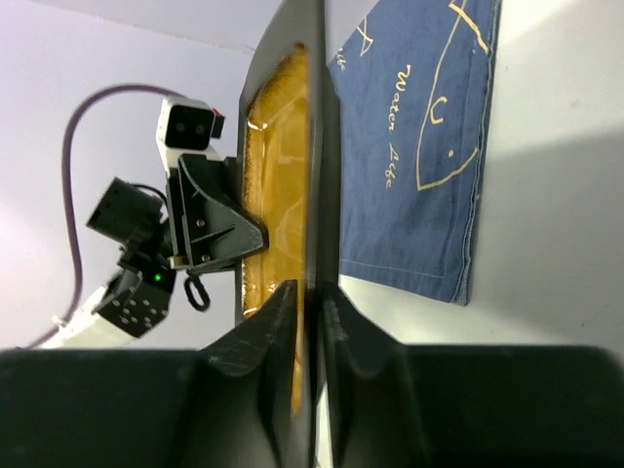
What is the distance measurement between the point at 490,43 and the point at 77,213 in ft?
2.639

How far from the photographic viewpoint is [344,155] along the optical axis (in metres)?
0.642

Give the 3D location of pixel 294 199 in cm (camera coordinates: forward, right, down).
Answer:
(22.6, -0.8, -1.9)

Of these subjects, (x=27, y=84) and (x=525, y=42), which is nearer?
(x=525, y=42)

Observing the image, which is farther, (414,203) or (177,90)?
(177,90)

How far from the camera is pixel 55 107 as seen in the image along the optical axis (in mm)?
787

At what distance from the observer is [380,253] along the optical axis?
17.70 inches

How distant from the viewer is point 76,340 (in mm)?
414

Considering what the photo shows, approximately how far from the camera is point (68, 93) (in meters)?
0.795

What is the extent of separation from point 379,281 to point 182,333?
0.586 metres

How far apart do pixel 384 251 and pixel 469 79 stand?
19.6 centimetres

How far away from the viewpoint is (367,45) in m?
0.614

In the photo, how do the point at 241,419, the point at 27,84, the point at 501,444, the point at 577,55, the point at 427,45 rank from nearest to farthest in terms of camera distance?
the point at 501,444
the point at 241,419
the point at 577,55
the point at 427,45
the point at 27,84

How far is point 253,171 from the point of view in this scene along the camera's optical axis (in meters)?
0.278

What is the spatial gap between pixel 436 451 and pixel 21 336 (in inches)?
38.42

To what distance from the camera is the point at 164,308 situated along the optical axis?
0.405 m

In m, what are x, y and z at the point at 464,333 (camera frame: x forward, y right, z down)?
(0.308, 0.126, 0.082)

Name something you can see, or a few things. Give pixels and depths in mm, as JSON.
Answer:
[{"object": "plate", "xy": [277, 176], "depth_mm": 247}]
